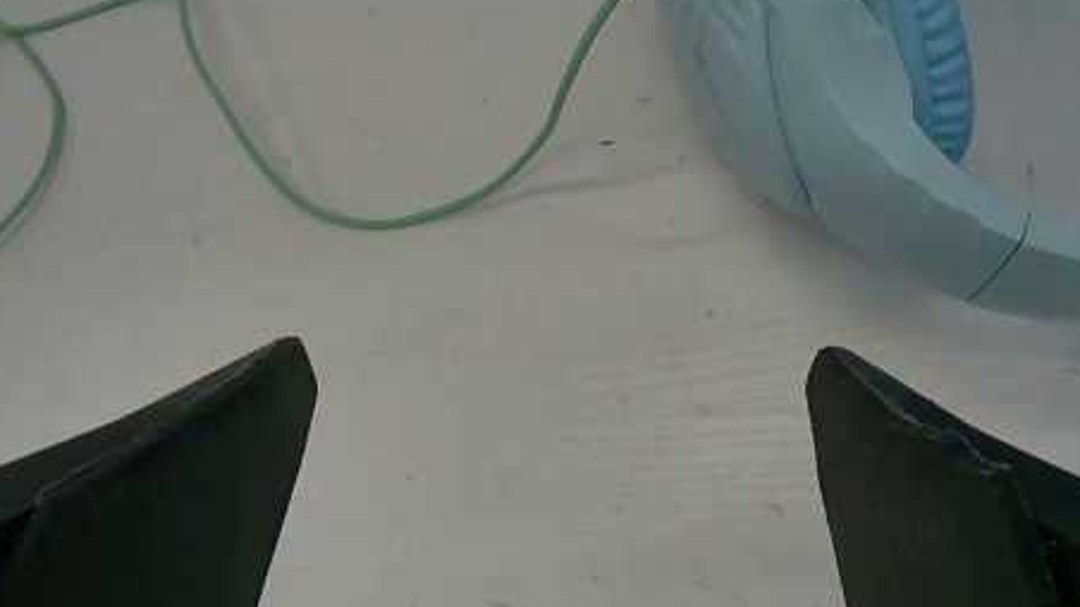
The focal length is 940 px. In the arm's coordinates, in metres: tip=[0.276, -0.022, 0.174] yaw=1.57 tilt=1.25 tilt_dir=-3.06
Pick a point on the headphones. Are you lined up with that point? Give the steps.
Headphones: at (792, 87)
Where the gripper would land if lowered straight down: (693, 487)
Offset right in the image ≈ 0.039 m
Offset up in the image ≈ 0.092 m
Image right, in the arm's axes = (cos(yaw), sin(yaw)) = (cos(1.57), sin(1.57)) = (0.001, 1.000)
Image up, in the arm's axes = (-sin(yaw), cos(yaw)) = (-1.000, 0.001)
Move = offset right · image right + offset up · image up = 0.039 · (0.001, 1.000) + 0.092 · (-1.000, 0.001) = (-0.092, 0.039) m
Goal = tip + move = (0.276, -0.022) + (-0.092, 0.039) = (0.184, 0.017) m
Distance to move = √((-0.092)² + 0.039²) = 0.100 m
Lined up (within 0.02 m)? 0.100 ≥ 0.02, so no
